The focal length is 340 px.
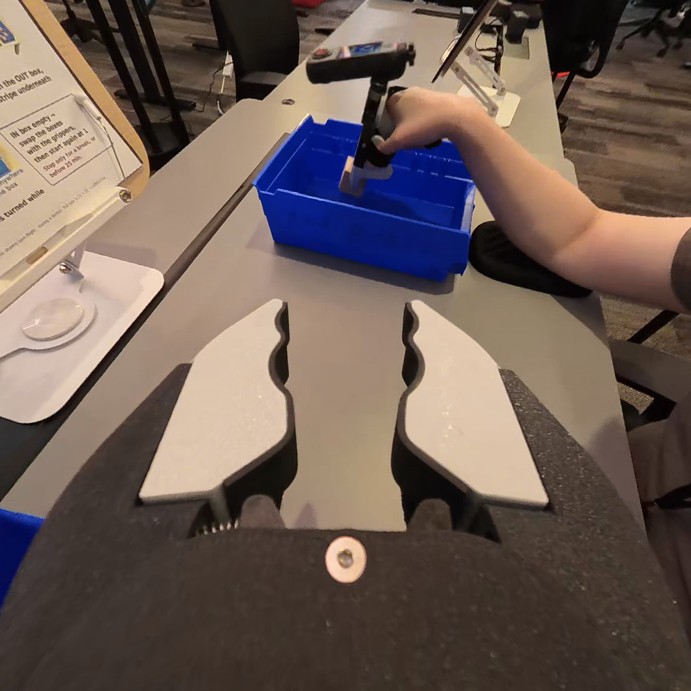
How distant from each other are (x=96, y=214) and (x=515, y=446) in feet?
1.276

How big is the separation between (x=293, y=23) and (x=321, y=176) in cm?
122.8

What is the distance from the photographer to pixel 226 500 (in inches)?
2.58

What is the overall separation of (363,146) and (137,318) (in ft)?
1.219

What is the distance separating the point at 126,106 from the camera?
2.159 metres

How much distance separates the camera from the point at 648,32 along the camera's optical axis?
3.280 m

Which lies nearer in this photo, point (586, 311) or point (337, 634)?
point (337, 634)

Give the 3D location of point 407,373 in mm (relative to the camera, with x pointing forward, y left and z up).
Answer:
(109, -20, -8)

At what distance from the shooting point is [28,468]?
0.330m

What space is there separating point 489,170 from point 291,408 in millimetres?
457

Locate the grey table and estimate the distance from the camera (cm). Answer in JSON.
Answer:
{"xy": [339, 283], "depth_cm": 47.1}

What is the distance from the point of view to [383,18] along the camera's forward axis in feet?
4.070

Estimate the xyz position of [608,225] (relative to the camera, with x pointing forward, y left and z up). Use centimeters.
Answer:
(40.3, -32.8, 15.2)

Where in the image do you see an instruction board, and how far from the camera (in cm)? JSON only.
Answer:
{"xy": [31, 106], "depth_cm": 27.3}

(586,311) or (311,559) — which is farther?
(586,311)

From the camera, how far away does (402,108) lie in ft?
1.366

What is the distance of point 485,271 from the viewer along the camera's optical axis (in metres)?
0.489

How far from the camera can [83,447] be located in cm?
34.2

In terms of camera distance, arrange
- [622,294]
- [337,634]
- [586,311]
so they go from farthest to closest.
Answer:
[586,311]
[622,294]
[337,634]
